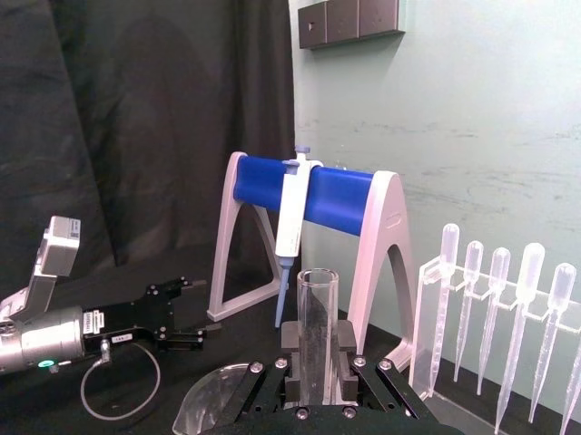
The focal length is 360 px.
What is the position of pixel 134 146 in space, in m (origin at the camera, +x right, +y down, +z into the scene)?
(-0.349, -0.162, 0.801)

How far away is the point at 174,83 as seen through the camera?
81.9 cm

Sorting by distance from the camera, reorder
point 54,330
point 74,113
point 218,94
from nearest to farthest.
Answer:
1. point 54,330
2. point 74,113
3. point 218,94

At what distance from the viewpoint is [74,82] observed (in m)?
0.689

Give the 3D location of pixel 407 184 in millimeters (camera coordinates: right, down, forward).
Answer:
(264, -76, 803)

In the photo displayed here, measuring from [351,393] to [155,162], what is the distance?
2.649ft

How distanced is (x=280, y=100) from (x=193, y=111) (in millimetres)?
218

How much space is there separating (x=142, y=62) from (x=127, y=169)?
0.769ft

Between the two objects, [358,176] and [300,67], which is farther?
[300,67]

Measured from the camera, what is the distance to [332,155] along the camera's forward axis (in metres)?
0.941

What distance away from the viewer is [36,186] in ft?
2.258

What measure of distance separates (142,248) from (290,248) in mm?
569

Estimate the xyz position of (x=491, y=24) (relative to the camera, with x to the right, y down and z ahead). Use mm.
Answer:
(348, -334, 610)

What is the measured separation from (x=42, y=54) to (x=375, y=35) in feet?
2.105

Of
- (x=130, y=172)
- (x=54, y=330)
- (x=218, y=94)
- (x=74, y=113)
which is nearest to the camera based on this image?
(x=54, y=330)

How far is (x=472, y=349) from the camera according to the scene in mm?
736

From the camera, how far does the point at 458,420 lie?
1.319ft

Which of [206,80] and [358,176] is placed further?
[206,80]

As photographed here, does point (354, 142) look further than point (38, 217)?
Yes

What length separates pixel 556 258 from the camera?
24.71 inches

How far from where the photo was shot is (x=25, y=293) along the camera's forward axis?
1.149 feet

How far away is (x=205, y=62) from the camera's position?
84.2 centimetres

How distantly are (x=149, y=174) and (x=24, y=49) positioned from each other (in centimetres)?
32.1
